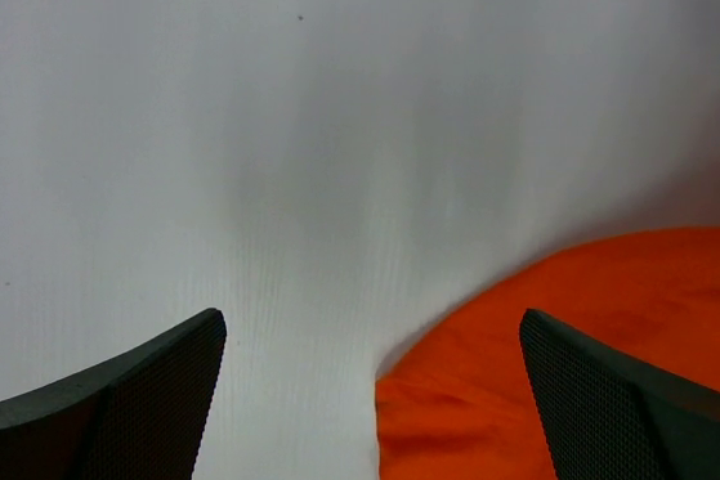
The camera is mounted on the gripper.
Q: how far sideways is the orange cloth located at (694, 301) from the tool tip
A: 17.3 cm to the right, roughly.
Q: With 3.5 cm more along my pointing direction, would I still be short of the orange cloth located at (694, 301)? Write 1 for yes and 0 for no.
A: 1
